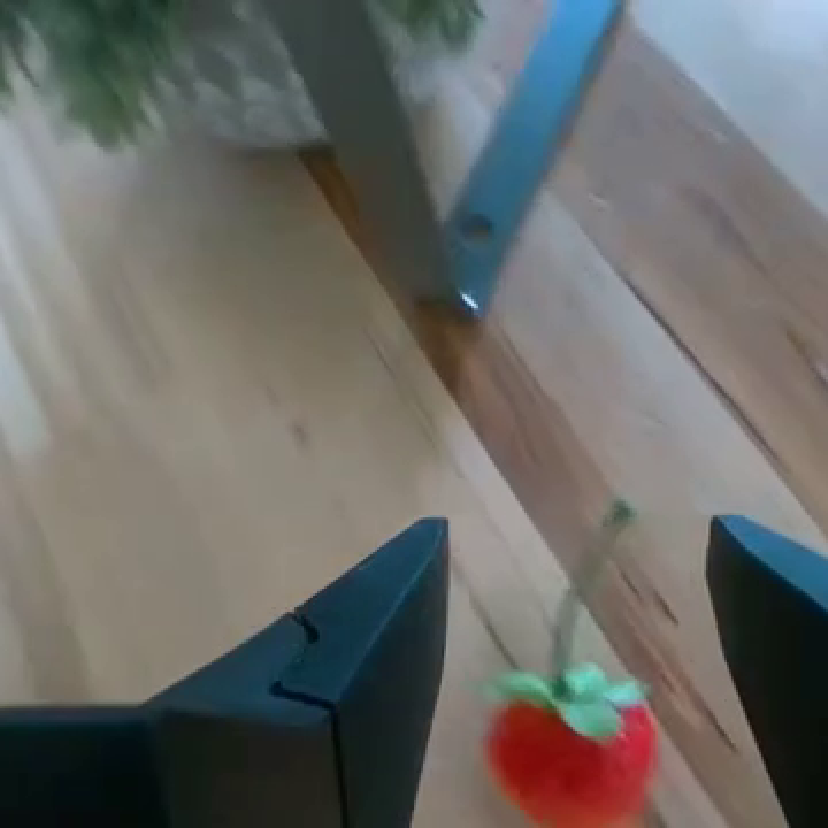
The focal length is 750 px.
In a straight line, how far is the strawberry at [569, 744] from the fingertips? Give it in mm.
Estimated at 37 millimeters.
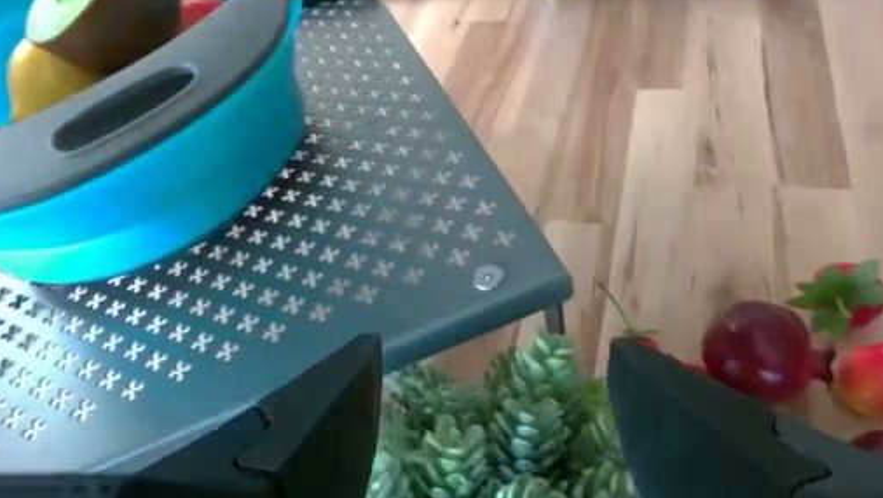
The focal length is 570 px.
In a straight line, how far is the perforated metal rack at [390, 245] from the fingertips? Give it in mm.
Estimated at 100 millimeters.
